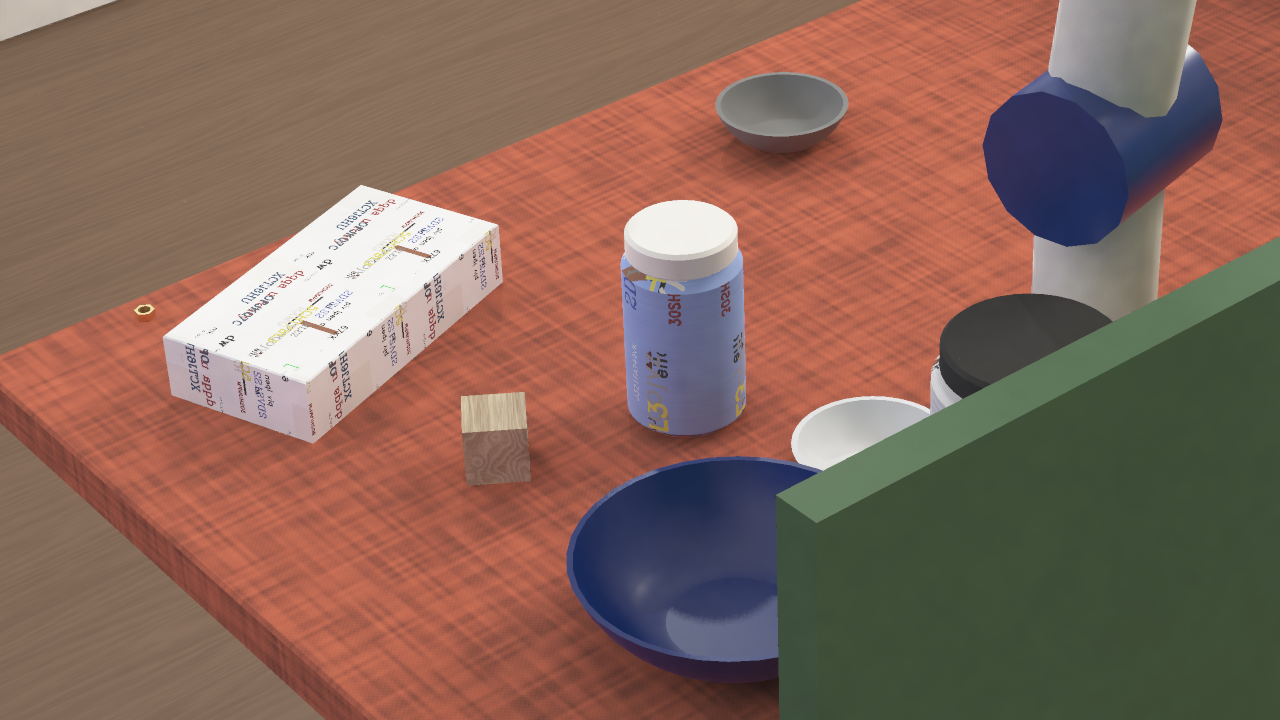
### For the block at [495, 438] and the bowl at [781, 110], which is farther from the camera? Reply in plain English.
Depth comparison of the block at [495, 438] and the bowl at [781, 110]: the farther is the bowl.

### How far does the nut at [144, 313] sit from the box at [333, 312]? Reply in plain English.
Between the box at [333, 312] and the nut at [144, 313], the distance is 0.13 m.

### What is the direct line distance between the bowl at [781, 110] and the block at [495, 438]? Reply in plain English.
The direct distance between the bowl at [781, 110] and the block at [495, 438] works out to 0.39 m.

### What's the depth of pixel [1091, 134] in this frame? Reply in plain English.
The picture puts pixel [1091, 134] at a depth of 1.33 m.

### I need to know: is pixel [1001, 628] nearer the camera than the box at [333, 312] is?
Yes

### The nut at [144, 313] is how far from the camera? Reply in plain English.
The nut at [144, 313] appears at a camera distance of 1.59 m.

